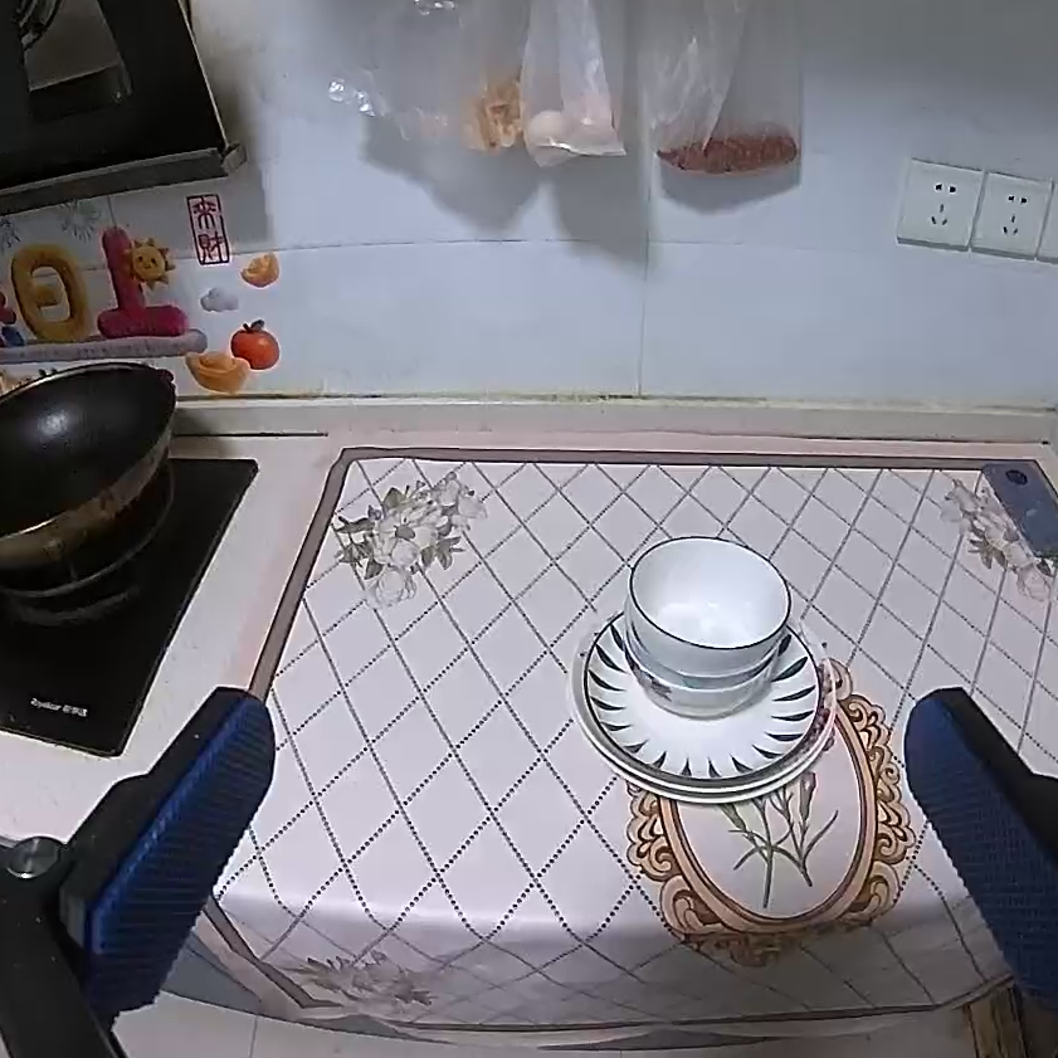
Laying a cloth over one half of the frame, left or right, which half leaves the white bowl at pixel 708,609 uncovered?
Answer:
Left.
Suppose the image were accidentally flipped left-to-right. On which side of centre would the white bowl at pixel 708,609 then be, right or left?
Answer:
Left.
